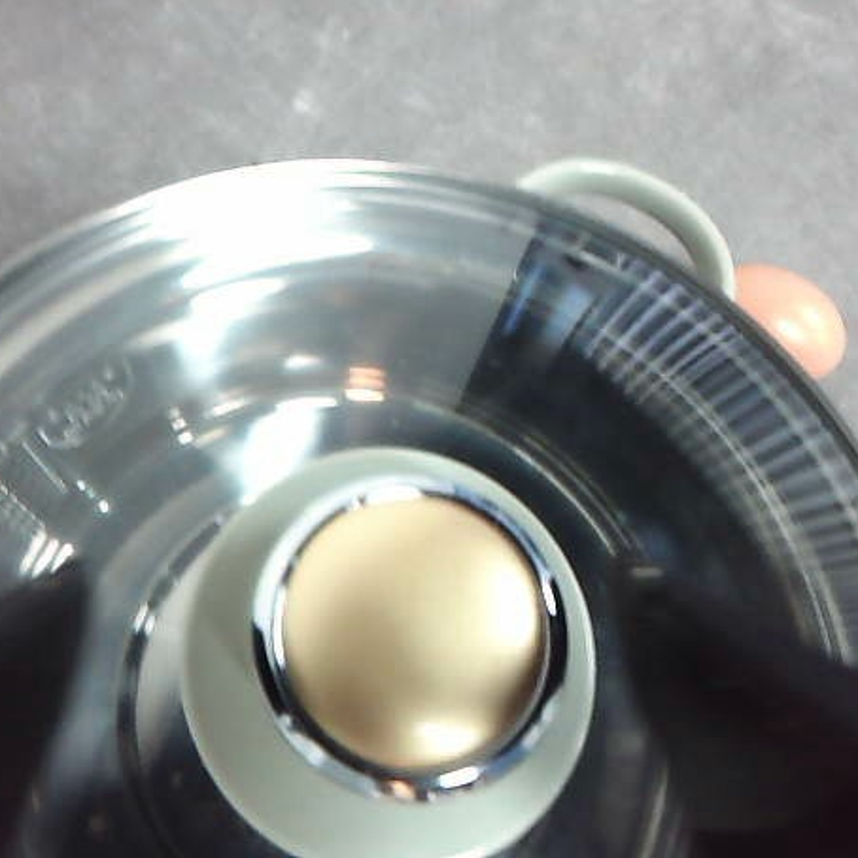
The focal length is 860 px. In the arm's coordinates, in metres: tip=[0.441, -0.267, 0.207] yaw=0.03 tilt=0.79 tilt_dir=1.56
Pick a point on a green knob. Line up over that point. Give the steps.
Green knob: pixel (225, 677)
Where the gripper would land: (347, 578)
Gap right in the picture ≈ -0.020 m
Gap up in the picture ≈ -0.012 m
Picture right, in the arm's axes = (cos(yaw), sin(yaw)) = (cos(0.03), sin(0.03)) = (1.000, 0.030)
Picture up, in the arm's axes = (-sin(yaw), cos(yaw)) = (-0.030, 1.000)
Move = gap right * picture right + gap up * picture up = -0.020 * (1.000, 0.030) + (-0.012) * (-0.030, 1.000) = (-0.020, -0.013) m
Goal = tip + move = (0.441, -0.267) + (-0.020, -0.013) = (0.421, -0.280) m
Distance to move = sqrt((-0.020)^2 + (-0.013)^2) = 0.024 m
Lined up already (within 0.02 m)? 0.024 >= 0.02, so no
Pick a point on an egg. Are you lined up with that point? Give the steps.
Egg: pixel (792, 312)
Where the gripper would land: (347, 578)
Gap right in the picture ≈ 0.176 m
Gap up in the picture ≈ 0.139 m
Picture right, in the arm's axes = (cos(yaw), sin(yaw)) = (cos(0.03), sin(0.03)) = (1.000, 0.030)
Picture up, in the arm's axes = (-sin(yaw), cos(yaw)) = (-0.030, 1.000)
Move = gap right * picture right + gap up * picture up = 0.176 * (1.000, 0.030) + 0.139 * (-0.030, 1.000) = (0.172, 0.144) m
Goal = tip + move = (0.441, -0.267) + (0.172, 0.144) = (0.613, -0.123) m
Distance to move = sqrt(0.172^2 + 0.144^2) = 0.224 m
Lined up (within 0.02 m)? 0.224 >= 0.02, so no
